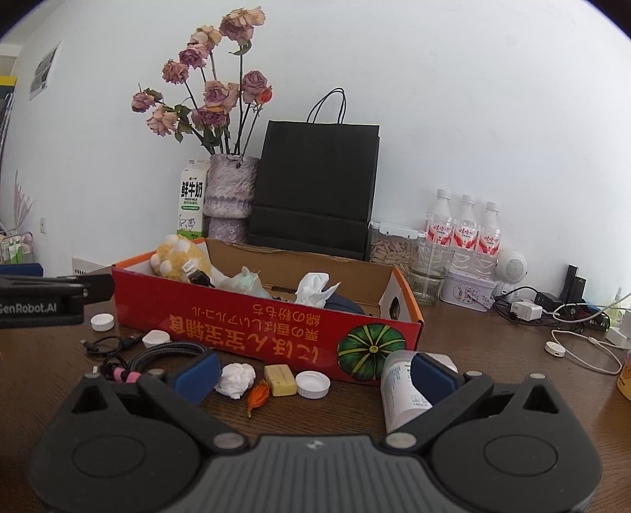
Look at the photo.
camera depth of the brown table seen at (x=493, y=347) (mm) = 365
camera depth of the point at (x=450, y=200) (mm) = 593
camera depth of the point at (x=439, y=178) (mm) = 607
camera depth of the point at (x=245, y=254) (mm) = 477
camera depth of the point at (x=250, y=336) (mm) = 260
